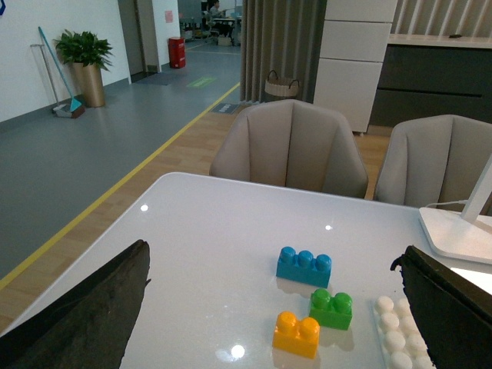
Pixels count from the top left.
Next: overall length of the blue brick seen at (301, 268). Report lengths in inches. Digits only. 3.7
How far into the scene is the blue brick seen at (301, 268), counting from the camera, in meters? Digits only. 0.545
